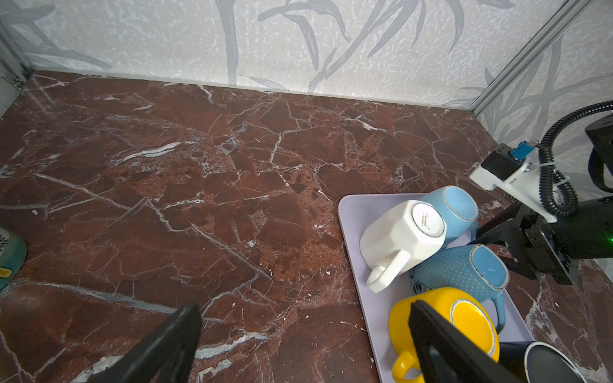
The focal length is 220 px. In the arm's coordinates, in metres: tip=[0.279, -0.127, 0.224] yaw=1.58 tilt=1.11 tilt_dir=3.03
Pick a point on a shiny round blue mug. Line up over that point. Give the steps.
Shiny round blue mug: at (454, 204)
Where the gripper would land: (262, 343)
Error right in the image ≈ 0.251 m
Error up in the image ≈ 0.155 m
Image right, in the arm's axes = (cos(yaw), sin(yaw)) = (cos(1.58), sin(1.58)) = (-0.009, 1.000)
Image up, in the arm's axes = (-sin(yaw), cos(yaw)) = (-1.000, -0.009)
Move = error right × image right + error up × image up = 0.251 × (-0.009, 1.000) + 0.155 × (-1.000, -0.009) = (-0.157, 0.250) m
Target = tip + move = (0.279, -0.127) + (-0.157, 0.250) = (0.122, 0.123) m
Distance to move = √((-0.157)² + 0.250²) = 0.295 m
Lined up before the move (within 0.02 m)? 0.295 ≥ 0.02, so no
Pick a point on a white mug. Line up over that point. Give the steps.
White mug: at (401, 240)
Where the gripper would land: (262, 343)
Error right in the image ≈ 0.158 m
Error up in the image ≈ 0.100 m
Image right, in the arm's axes = (cos(yaw), sin(yaw)) = (cos(1.58), sin(1.58)) = (-0.009, 1.000)
Image up, in the arm's axes = (-sin(yaw), cos(yaw)) = (-1.000, -0.009)
Move = error right × image right + error up × image up = 0.158 × (-0.009, 1.000) + 0.100 × (-1.000, -0.009) = (-0.101, 0.157) m
Target = tip + move = (0.279, -0.127) + (-0.101, 0.157) = (0.178, 0.030) m
Distance to move = √((-0.101)² + 0.157²) = 0.187 m
Lined up before the move (within 0.02 m)? 0.187 ≥ 0.02, so no
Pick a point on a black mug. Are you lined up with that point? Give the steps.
Black mug: at (535, 361)
Where the gripper would land: (262, 343)
Error right in the image ≈ 0.276 m
Error up in the image ≈ -0.019 m
Image right, in the arm's axes = (cos(yaw), sin(yaw)) = (cos(1.58), sin(1.58)) = (-0.009, 1.000)
Image up, in the arm's axes = (-sin(yaw), cos(yaw)) = (-1.000, -0.009)
Move = error right × image right + error up × image up = 0.276 × (-0.009, 1.000) + (-0.019) × (-1.000, -0.009) = (0.017, 0.276) m
Target = tip + move = (0.279, -0.127) + (0.017, 0.276) = (0.296, 0.149) m
Distance to move = √(0.017² + 0.276²) = 0.277 m
Lined up (within 0.02 m)? 0.277 ≥ 0.02, so no
